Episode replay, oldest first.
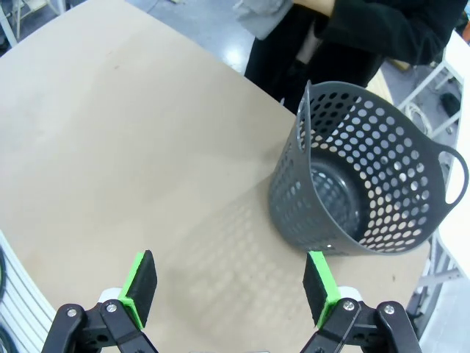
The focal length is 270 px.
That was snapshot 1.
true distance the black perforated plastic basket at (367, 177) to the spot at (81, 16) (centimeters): 84.4
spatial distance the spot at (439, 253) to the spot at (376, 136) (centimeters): 177.3
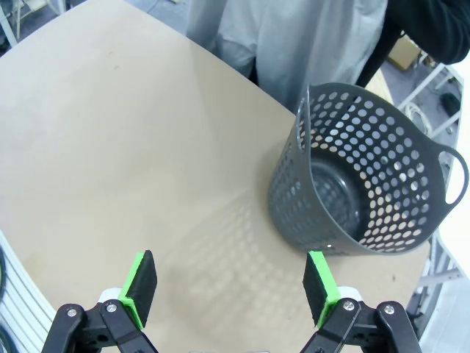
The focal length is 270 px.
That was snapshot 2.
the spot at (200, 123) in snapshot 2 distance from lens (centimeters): 49.7
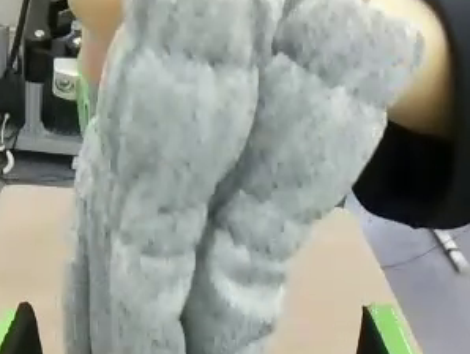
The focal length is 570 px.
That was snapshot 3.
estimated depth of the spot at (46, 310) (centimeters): 67.0
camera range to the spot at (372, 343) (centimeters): 12.5
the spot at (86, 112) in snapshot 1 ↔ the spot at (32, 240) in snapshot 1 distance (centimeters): 26.9
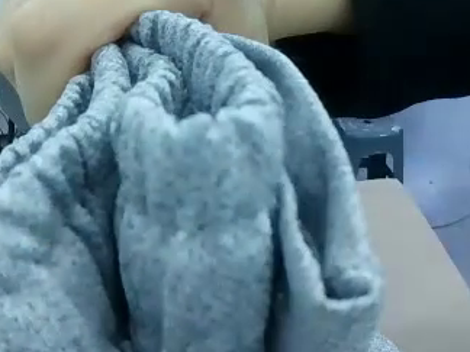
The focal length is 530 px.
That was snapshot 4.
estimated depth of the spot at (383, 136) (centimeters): 202.6
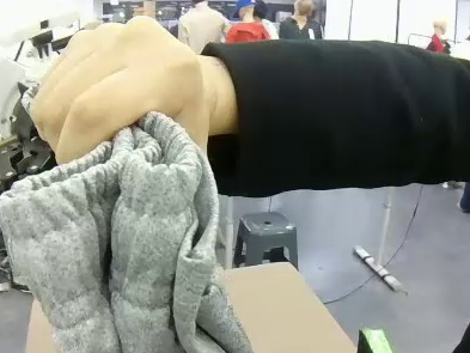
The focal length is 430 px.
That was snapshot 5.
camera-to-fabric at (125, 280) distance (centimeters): 11.1
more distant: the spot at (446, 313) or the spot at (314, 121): spot at (446, 313)
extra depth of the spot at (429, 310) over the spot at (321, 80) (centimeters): 182.8
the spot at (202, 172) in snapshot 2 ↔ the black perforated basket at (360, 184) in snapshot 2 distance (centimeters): 29.8
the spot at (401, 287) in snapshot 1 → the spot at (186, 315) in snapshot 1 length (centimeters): 43.2
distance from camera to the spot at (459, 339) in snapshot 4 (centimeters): 60.8
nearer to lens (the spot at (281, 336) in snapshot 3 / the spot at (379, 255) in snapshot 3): spot at (281, 336) in snapshot 3
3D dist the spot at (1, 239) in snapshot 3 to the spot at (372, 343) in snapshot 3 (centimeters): 73.0
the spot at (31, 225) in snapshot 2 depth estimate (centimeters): 36.8
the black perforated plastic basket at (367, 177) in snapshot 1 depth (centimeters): 45.3
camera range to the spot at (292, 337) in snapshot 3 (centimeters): 70.9
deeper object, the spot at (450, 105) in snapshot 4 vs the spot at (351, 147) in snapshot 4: spot at (450, 105) in snapshot 4
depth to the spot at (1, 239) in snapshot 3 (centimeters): 75.8
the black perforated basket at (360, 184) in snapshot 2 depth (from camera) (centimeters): 47.4
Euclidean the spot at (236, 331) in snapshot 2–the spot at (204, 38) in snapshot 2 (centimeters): 63.8
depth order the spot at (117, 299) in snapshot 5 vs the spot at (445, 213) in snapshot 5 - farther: spot at (445, 213) in snapshot 5
